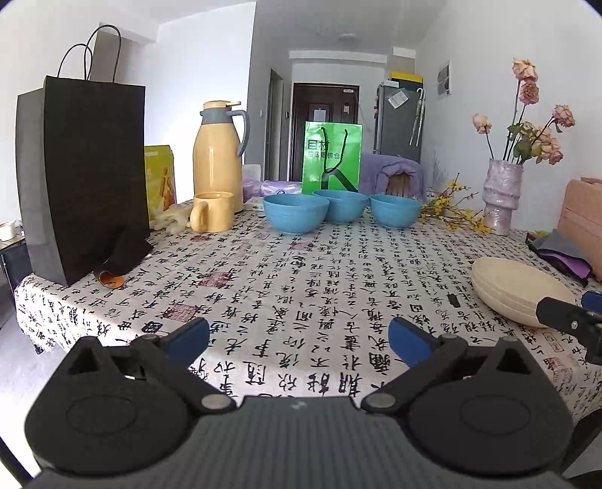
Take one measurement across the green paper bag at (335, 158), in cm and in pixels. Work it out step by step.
True span ≈ 16.7 cm
Edges: (303, 157), (359, 160)
Apparent span = √((359 − 303)² + (160 − 157)²) = 56 px
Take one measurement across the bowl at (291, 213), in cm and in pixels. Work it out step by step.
True span ≈ 12.8 cm
Edges: (265, 214), (326, 214)
Apparent span = 326 − 265 = 61 px
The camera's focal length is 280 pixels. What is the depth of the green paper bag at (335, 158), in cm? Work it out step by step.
Depth = focal length × true span / apparent span = 280 × 16.7 / 56 = 83.5 cm
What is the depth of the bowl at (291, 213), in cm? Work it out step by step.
Depth = focal length × true span / apparent span = 280 × 12.8 / 61 = 58.8 cm
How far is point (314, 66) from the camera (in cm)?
434.2
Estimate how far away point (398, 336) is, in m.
0.125
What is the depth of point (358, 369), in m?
0.246
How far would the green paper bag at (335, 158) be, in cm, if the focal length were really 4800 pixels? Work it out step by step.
Depth = focal length × true span / apparent span = 4800 × 16.7 / 56 = 1431.4 cm
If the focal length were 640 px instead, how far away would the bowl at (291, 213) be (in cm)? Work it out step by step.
Depth = focal length × true span / apparent span = 640 × 12.8 / 61 = 134.3 cm
